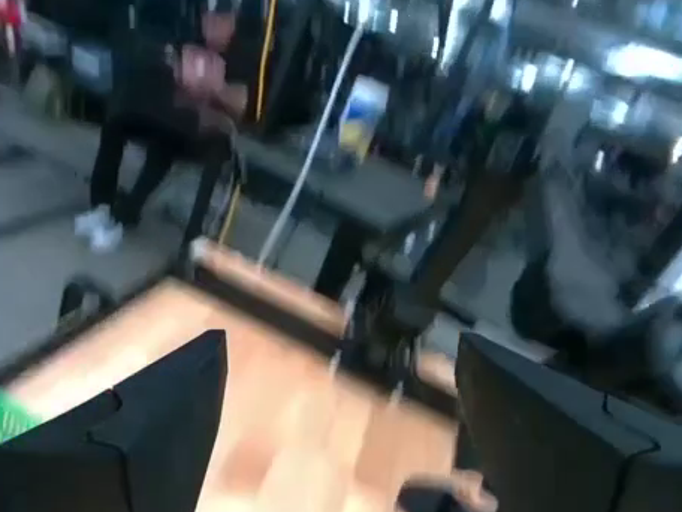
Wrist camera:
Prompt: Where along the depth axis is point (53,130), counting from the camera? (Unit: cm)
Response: Somewhere near 330.4 cm.

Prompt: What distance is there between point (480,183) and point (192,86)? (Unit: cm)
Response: Around 200.0 cm, point to point.

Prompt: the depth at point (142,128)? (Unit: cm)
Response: 236.5 cm from the camera.

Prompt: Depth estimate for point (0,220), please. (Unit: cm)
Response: It's 215.7 cm away.

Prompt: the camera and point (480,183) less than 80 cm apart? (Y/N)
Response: Y

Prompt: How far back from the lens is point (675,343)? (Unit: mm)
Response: It's about 295 mm away.

